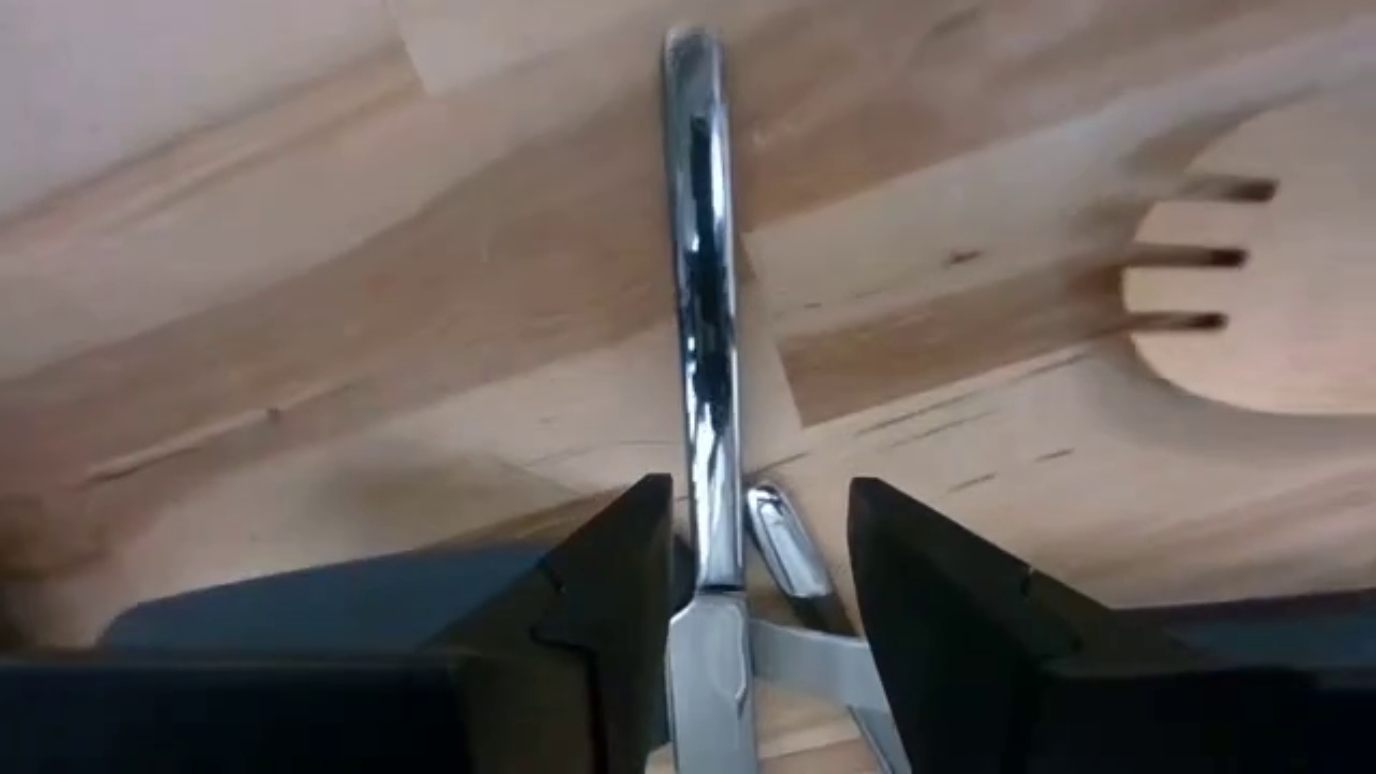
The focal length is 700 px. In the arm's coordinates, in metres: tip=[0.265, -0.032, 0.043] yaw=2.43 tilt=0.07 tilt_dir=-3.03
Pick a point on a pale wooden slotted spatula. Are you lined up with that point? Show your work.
Pale wooden slotted spatula: at (1282, 362)
Going straight down, the gripper lands at: (726, 407)
Error right in the image: about 0.135 m
Error up in the image: about 0.008 m
Image right, in the arm's axes = (cos(yaw), sin(yaw)) = (cos(2.43), sin(2.43)) = (-0.757, 0.653)
Image up, in the arm's axes = (-sin(yaw), cos(yaw)) = (-0.653, -0.757)
Move = error right * image right + error up * image up = 0.135 * (-0.757, 0.653) + 0.008 * (-0.653, -0.757) = (-0.107, 0.082) m
Goal = tip + move = (0.265, -0.032) + (-0.107, 0.082) = (0.158, 0.050) m
Distance to move = sqrt((-0.107)^2 + 0.082^2) = 0.135 m
Lined up (within 0.02 m)? 0.135 >= 0.02, so no
